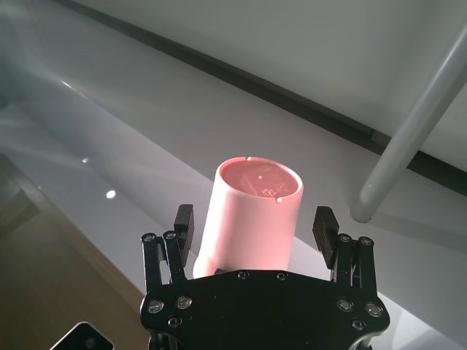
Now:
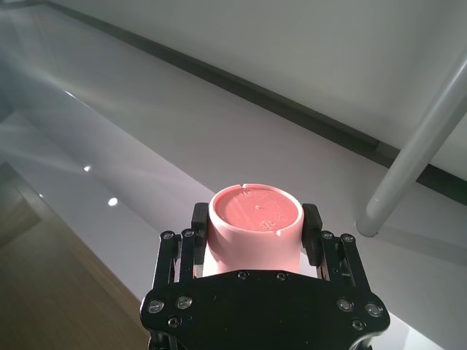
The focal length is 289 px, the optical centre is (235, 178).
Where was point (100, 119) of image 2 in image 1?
[98, 109]
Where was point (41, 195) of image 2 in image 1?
[39, 187]
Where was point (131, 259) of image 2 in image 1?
[130, 249]
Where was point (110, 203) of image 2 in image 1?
[108, 196]
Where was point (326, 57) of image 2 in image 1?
[321, 46]
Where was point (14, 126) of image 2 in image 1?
[10, 118]
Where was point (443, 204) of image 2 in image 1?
[434, 191]
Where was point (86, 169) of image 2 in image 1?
[84, 161]
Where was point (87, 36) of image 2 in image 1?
[84, 27]
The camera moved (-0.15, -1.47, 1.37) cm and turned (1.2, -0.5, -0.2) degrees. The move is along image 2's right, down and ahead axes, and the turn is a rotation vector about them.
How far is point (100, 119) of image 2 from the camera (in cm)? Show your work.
Match in image 1: (98, 109)
Lens distortion: small
Corrected for the turn = (98, 109) rotated by (-1.2, 0.5, 0.2) degrees = (102, 115)
Shift in y = 115 - 119 = -4 px, too small to triangulate
Depth by eye ≈ 88.7 cm
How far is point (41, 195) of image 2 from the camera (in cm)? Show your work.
Match in image 1: (39, 187)
Lens distortion: small
Corrected for the turn = (39, 187) rotated by (-1.2, 0.5, 0.2) degrees = (42, 192)
Shift in y = 192 - 195 = -3 px, too small to triangulate
Depth by eye ≈ 138.2 cm
